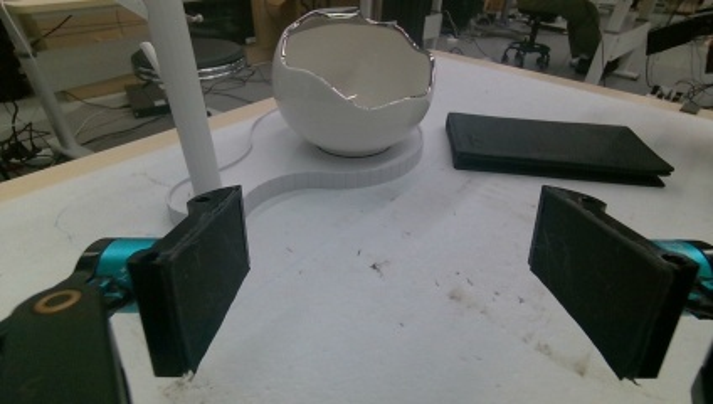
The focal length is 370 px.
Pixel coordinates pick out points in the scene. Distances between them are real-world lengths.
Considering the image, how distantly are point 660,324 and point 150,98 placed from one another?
229.3cm

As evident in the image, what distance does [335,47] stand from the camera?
329 millimetres

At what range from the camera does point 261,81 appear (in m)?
2.416

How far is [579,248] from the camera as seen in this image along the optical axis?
3.39 inches

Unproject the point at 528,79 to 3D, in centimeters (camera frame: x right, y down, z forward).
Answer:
(26.7, -18.9, 56.3)

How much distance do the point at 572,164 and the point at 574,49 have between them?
311.2cm

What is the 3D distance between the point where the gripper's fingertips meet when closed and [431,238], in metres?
0.149

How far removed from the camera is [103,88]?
6.810ft

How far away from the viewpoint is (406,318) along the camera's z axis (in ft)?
0.658

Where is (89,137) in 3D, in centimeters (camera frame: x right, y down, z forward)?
(-124.3, -30.2, 168.6)

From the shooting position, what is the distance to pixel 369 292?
0.215 meters

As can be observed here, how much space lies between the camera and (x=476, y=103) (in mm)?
474

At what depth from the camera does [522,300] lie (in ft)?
0.701

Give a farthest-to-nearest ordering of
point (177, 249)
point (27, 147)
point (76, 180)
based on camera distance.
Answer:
point (27, 147), point (76, 180), point (177, 249)

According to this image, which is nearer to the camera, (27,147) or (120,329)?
(120,329)

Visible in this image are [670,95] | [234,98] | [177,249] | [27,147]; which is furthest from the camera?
[670,95]

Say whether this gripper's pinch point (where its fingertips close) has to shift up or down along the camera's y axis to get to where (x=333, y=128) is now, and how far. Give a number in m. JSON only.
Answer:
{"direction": "up", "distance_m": 0.063}

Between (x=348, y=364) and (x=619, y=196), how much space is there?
276 mm

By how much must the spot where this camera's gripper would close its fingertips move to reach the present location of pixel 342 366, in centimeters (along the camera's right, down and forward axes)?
(-1.7, 7.2, 6.4)

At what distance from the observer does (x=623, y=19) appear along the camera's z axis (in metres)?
2.380

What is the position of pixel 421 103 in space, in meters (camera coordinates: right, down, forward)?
(0.050, -0.077, 0.285)

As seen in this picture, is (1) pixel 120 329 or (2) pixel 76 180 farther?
(2) pixel 76 180

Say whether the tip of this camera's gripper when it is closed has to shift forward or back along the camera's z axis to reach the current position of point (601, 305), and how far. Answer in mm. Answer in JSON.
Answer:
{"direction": "back", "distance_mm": 35}

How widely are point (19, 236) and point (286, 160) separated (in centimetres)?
18.8

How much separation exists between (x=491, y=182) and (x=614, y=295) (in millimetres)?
256

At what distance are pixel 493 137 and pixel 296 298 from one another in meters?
0.245

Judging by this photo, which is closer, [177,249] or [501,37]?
[177,249]
